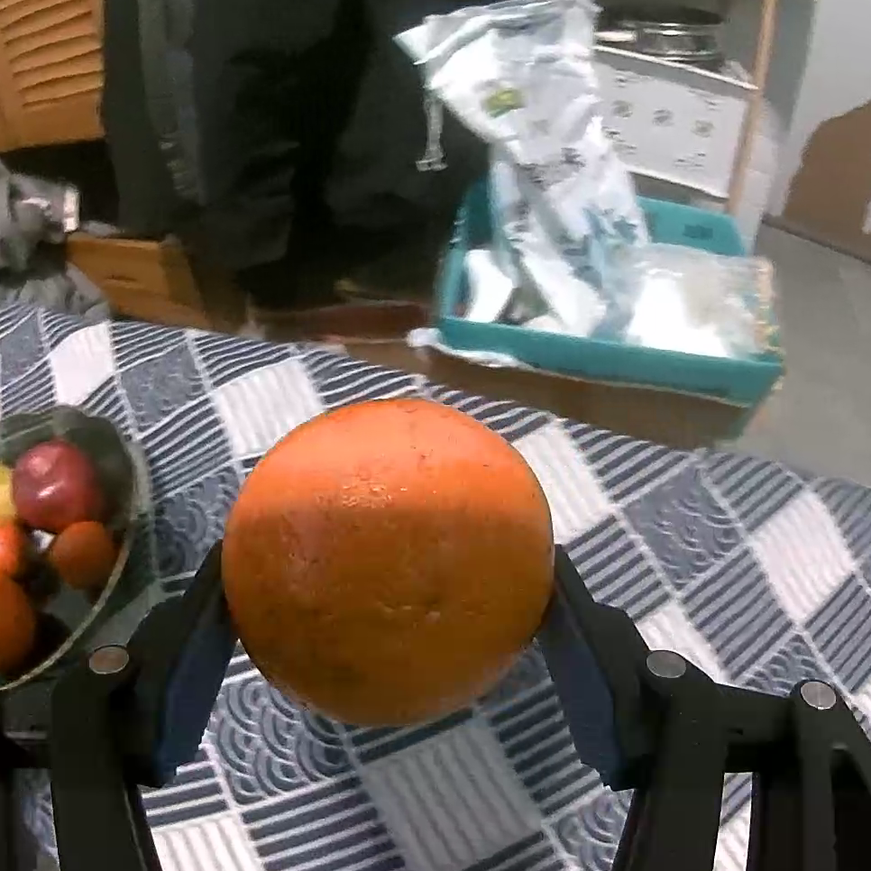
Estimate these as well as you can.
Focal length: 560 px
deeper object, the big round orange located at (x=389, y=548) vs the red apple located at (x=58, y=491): red apple
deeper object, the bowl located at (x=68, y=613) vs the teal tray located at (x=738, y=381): teal tray
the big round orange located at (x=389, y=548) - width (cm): 5.8
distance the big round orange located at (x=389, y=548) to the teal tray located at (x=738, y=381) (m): 0.507
